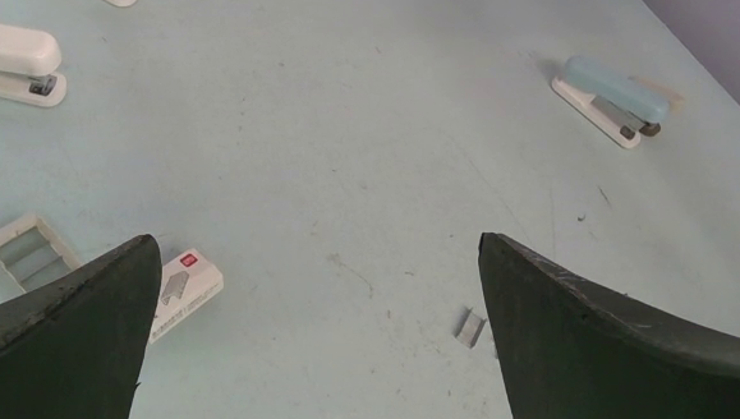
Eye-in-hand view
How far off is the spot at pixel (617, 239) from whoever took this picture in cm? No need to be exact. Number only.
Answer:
50
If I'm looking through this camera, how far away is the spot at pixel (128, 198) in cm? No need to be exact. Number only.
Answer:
35
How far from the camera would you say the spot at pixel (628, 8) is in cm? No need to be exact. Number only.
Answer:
76
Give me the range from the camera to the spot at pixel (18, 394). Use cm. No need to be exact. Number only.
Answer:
8
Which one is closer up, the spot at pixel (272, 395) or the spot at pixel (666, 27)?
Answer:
spot at pixel (272, 395)
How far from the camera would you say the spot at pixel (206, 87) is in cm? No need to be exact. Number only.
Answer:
43
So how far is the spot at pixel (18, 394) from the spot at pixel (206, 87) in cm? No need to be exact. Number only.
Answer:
38
